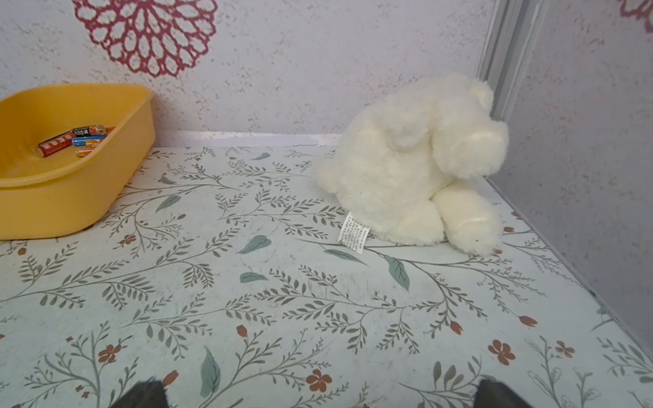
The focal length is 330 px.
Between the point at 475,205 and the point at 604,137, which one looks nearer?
the point at 475,205

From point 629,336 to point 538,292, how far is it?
2.35 inches

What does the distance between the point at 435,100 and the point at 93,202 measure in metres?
0.320

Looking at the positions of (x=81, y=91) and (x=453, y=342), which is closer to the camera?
(x=453, y=342)

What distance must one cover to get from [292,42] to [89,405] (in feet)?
1.364

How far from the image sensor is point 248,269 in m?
0.280

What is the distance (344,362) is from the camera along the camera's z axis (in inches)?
8.56

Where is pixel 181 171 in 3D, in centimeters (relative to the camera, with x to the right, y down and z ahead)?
(-17.9, -3.7, 40.6)

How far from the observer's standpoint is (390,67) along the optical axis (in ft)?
1.574

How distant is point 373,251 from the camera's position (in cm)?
30.6

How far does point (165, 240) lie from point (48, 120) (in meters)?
0.291

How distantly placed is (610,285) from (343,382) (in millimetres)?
294

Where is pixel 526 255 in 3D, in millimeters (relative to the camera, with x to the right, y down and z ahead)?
(183, 45, 309)

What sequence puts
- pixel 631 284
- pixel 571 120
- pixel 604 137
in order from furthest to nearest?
1. pixel 571 120
2. pixel 604 137
3. pixel 631 284

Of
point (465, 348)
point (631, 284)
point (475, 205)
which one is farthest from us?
point (631, 284)

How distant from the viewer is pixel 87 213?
0.990ft

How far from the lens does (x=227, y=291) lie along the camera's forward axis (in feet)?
0.854

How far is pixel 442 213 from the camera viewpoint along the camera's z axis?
29.9 centimetres

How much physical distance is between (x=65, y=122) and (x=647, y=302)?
2.241ft

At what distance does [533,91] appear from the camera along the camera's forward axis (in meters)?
0.427

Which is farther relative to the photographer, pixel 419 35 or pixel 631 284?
pixel 419 35

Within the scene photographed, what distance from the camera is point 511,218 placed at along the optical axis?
35.2cm

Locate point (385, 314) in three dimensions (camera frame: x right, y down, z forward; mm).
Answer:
(44, 78, 250)
